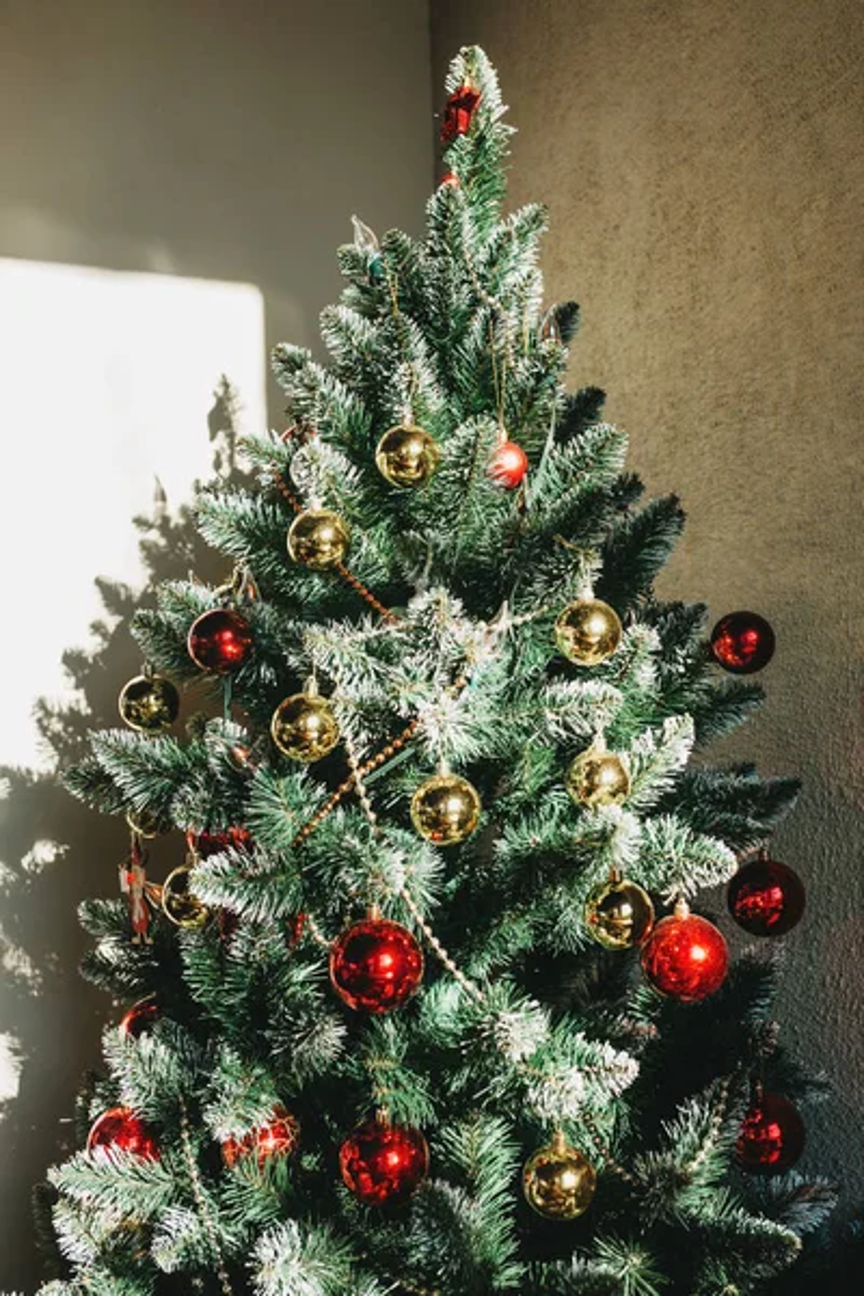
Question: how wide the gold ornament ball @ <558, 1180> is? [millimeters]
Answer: About 54 millimeters.

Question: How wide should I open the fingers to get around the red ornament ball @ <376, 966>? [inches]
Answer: About 2.8 inches.

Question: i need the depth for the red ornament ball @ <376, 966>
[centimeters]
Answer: About 128.1 centimeters.

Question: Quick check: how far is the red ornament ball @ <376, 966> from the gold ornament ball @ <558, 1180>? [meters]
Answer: About 0.212 meters.

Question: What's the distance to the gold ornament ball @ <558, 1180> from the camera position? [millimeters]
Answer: About 1296 millimeters.

